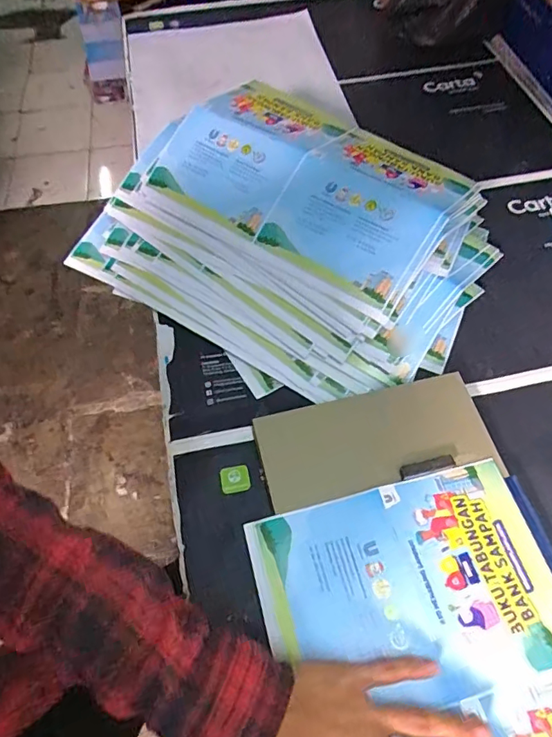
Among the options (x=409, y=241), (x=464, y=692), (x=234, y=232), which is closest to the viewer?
(x=464, y=692)

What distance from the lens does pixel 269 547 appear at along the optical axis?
387mm

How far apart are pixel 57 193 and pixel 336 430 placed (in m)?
2.07

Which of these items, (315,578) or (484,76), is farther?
(484,76)

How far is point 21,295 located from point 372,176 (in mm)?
1481

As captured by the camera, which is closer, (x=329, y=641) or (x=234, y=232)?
(x=329, y=641)

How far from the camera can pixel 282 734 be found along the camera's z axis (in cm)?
28.1

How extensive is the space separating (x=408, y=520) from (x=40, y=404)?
4.189ft

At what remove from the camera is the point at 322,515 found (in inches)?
15.64

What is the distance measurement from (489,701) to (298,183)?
1.522 feet

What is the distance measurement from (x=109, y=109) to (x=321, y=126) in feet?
7.91

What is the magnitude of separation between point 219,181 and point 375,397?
285mm

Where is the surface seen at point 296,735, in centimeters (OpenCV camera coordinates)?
(1.2, 21.2, 28.1)

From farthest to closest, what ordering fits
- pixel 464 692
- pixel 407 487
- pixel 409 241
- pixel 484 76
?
pixel 484 76
pixel 409 241
pixel 407 487
pixel 464 692

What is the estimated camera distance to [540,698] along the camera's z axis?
0.33 m

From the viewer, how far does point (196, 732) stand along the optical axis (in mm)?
270

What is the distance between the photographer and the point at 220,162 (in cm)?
53.0

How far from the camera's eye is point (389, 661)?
329mm

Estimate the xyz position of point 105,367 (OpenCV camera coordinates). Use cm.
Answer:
(-53.7, -0.3, 153.2)

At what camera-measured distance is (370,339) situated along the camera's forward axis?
1.524 feet

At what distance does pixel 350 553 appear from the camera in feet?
1.25

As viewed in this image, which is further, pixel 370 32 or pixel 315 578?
pixel 370 32

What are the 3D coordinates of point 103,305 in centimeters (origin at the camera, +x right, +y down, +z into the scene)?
(-56.7, -20.6, 159.5)
